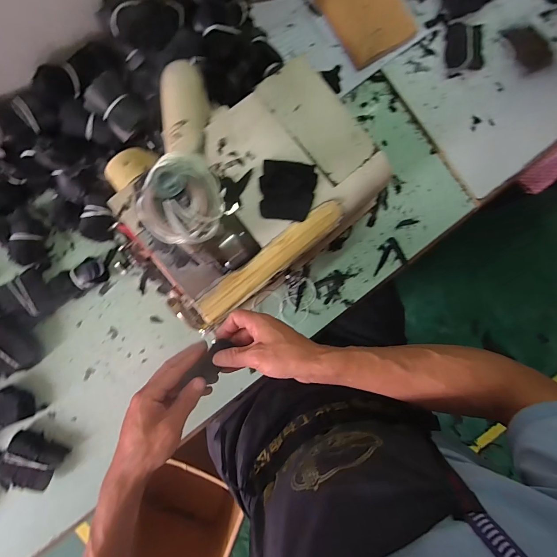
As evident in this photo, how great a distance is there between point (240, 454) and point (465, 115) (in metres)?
0.743

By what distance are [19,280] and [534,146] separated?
0.964 meters

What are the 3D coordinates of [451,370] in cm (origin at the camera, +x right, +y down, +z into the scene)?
(18.2, 9.7, 33.9)

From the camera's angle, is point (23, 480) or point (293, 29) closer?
point (23, 480)

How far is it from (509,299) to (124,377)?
5.237 ft

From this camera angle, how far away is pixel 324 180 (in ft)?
1.457

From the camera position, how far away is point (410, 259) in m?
0.603

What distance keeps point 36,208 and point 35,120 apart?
0.507ft

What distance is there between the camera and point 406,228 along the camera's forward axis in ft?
1.996

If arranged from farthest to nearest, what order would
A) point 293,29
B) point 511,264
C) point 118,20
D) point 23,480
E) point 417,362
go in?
point 511,264, point 293,29, point 23,480, point 118,20, point 417,362

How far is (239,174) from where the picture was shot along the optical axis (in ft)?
1.420

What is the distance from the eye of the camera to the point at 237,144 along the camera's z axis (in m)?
0.439

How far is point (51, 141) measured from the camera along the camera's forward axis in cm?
46.0

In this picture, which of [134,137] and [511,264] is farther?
[511,264]

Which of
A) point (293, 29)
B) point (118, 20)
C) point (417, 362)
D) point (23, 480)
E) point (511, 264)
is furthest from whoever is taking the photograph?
point (511, 264)

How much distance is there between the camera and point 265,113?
17.61 inches

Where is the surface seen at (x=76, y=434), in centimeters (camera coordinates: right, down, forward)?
(-33.1, 25.5, 52.6)

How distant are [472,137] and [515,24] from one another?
0.283m

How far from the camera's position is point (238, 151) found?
0.438m

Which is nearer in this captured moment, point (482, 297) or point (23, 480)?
point (23, 480)

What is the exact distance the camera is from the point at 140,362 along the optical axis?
1.786ft

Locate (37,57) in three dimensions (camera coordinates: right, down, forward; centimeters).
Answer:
(-31.9, -29.2, 42.5)

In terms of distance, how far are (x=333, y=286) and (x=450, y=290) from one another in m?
1.045
